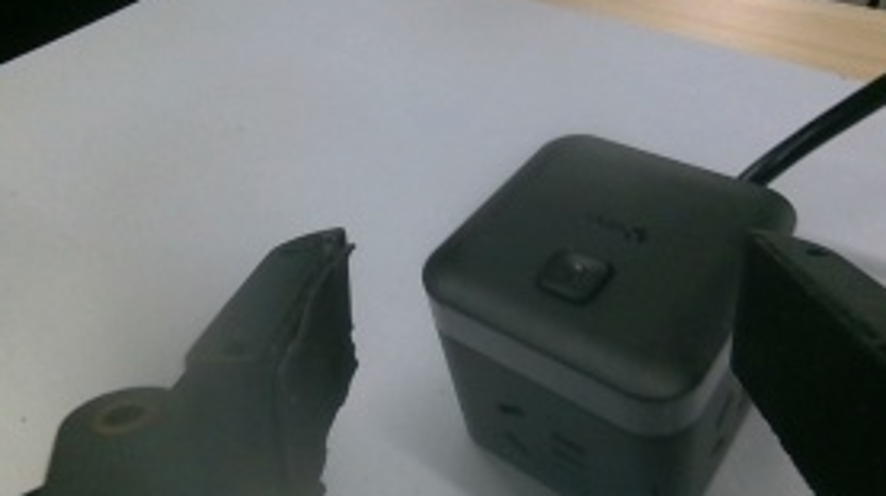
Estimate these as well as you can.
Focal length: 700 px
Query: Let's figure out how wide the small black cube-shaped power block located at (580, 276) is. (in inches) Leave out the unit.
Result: 2.3
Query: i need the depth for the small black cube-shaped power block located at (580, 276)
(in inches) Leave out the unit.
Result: 5.1
